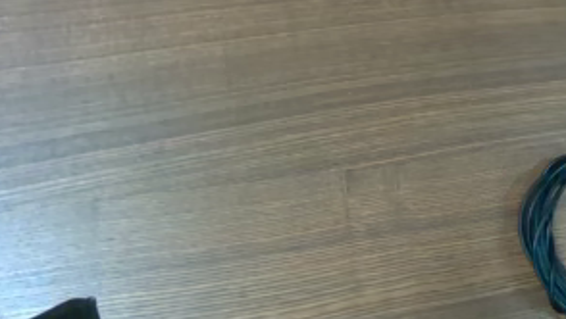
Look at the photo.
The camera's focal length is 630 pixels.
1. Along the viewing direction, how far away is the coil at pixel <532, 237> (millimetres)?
The camera is 420 mm from the coil at pixel <532, 237>.
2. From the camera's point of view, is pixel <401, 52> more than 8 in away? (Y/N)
Y
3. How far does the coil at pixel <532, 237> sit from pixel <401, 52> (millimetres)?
About 169 mm apart.
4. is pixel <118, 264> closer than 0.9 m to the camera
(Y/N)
Y
